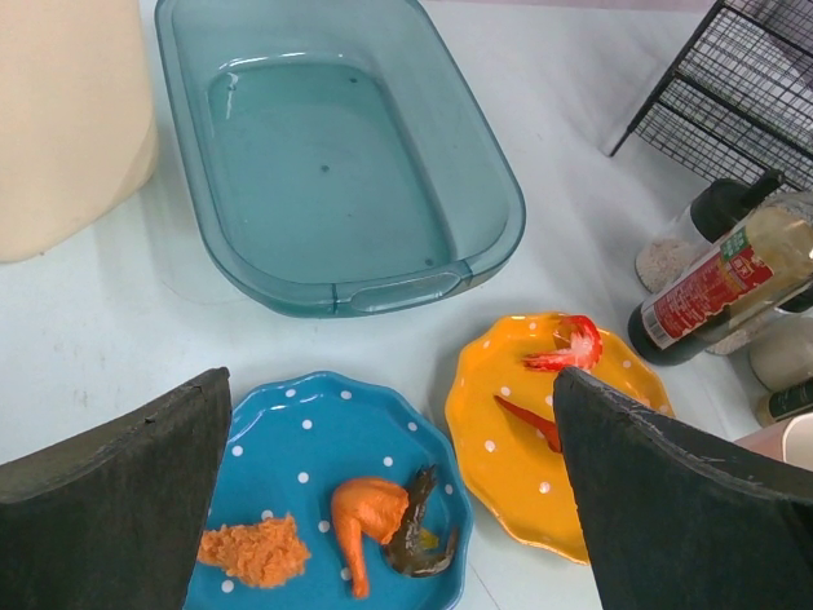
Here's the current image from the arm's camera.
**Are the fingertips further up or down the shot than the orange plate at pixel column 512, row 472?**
In the shot, the fingertips appear further up.

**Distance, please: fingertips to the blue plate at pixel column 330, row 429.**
Around 264 mm, I'd say.

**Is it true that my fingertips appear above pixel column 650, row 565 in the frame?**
Yep.

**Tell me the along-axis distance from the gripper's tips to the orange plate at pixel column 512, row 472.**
93 mm more.

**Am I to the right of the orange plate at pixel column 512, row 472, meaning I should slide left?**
Nope

